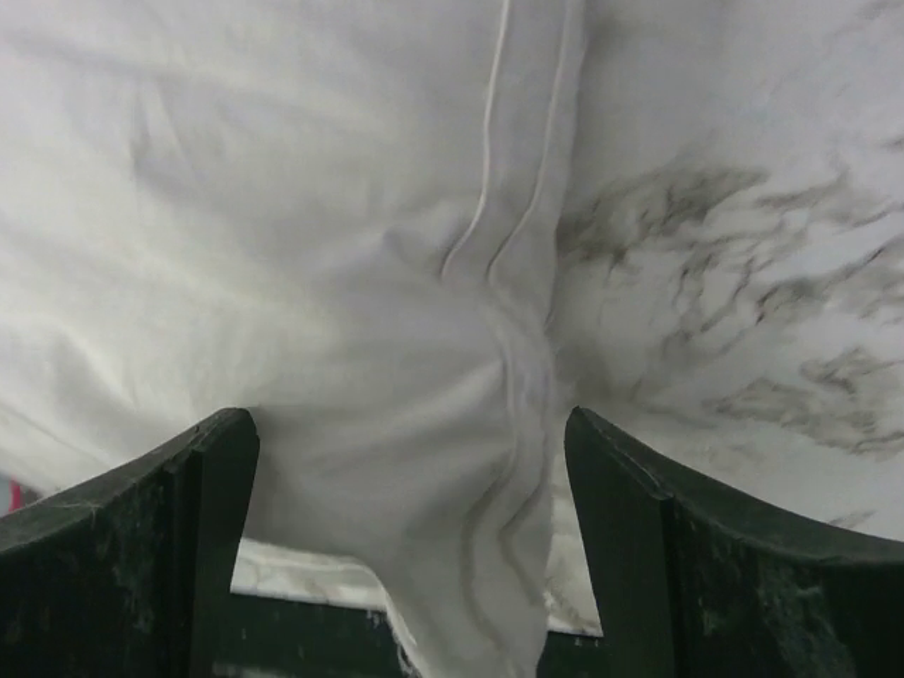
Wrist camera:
Along the gripper's pointing direction, how far is the fingertip plane from the plump off-white fabric pillow located at (195, 205) in centimetres? Just the number. 4.3
gripper to the plump off-white fabric pillow located at (195, 205): go left or go right? left
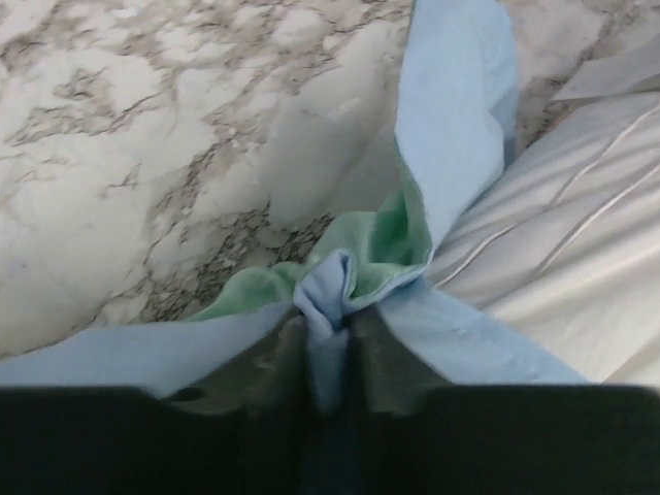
Along the gripper's pointing direction, how far is the fingertip plane from the plump off-white fabric pillow located at (618, 250) in centimetres? Just the number. 3.3
gripper to the plump off-white fabric pillow located at (618, 250): go left or go right? right
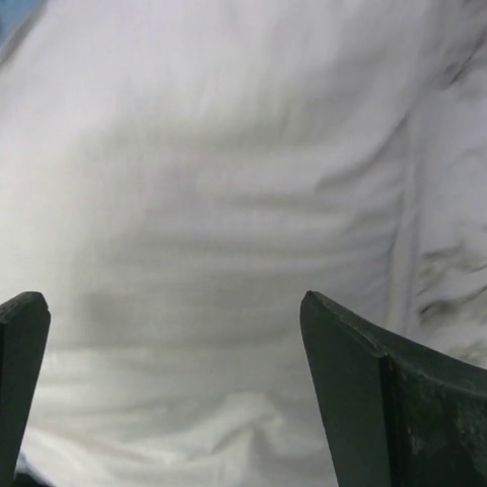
Along the gripper's pointing direction, how far is the fingertip plane from the pillow located at (100, 213) in centimetres? Just the number. 4.1
gripper to the pillow located at (100, 213): go left or go right? left
